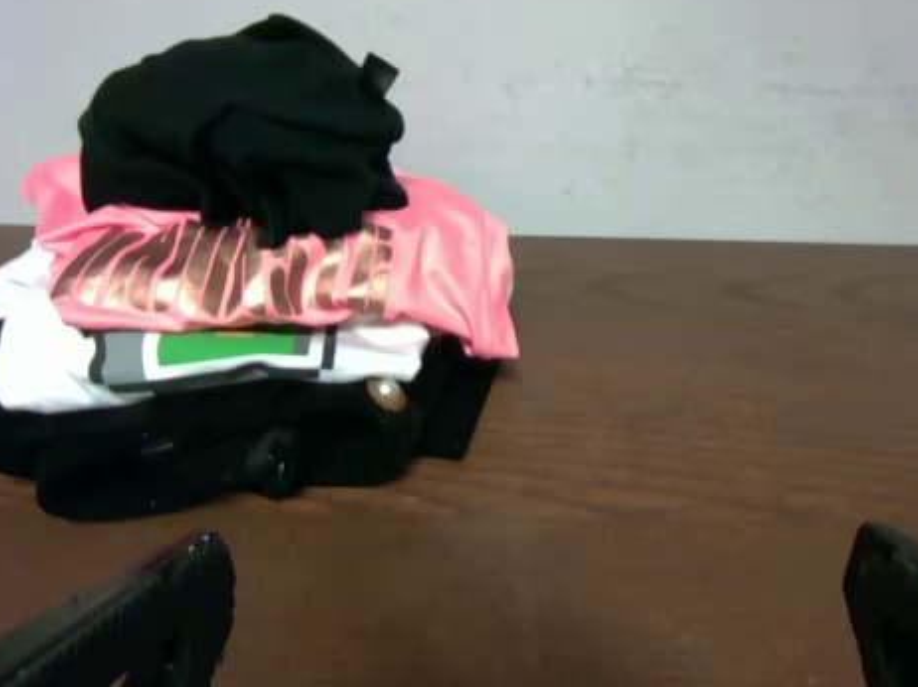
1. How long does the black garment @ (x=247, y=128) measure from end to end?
161 mm end to end.
